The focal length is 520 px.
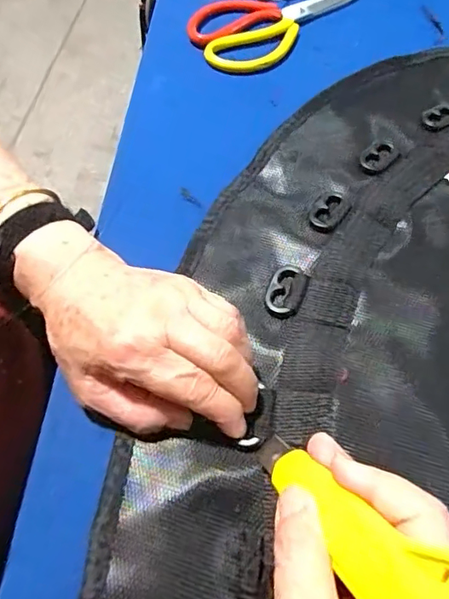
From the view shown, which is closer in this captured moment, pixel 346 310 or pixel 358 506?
pixel 358 506

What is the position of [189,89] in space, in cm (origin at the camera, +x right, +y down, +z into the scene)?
(-4.5, -26.6, 62.5)

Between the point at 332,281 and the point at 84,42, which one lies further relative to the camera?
the point at 84,42

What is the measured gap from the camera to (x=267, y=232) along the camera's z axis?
0.412m

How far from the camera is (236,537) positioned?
32.7 centimetres

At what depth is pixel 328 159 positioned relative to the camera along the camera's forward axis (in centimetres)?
43.8

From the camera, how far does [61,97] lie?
1571mm

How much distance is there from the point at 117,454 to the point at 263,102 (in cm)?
43.7

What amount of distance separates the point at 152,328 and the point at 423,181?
26.7cm

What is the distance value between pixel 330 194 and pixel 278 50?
191 millimetres

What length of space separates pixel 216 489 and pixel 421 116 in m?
0.356

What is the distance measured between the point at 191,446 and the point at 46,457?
9.4 centimetres

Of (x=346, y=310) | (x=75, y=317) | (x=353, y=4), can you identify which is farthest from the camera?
(x=353, y=4)

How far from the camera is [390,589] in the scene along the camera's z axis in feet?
0.747

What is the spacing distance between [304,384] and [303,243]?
0.109 metres

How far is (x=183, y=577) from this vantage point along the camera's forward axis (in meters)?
0.322

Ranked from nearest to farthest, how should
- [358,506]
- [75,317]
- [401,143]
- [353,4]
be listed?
[358,506] → [75,317] → [401,143] → [353,4]

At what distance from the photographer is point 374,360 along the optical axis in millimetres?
366

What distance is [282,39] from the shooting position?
1.676 feet

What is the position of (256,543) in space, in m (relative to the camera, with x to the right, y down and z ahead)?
(0.020, 0.127, 0.323)

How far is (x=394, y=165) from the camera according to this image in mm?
436

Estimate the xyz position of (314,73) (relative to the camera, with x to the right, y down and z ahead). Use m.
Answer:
(0.108, -0.269, 0.579)

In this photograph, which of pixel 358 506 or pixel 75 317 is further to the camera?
pixel 75 317
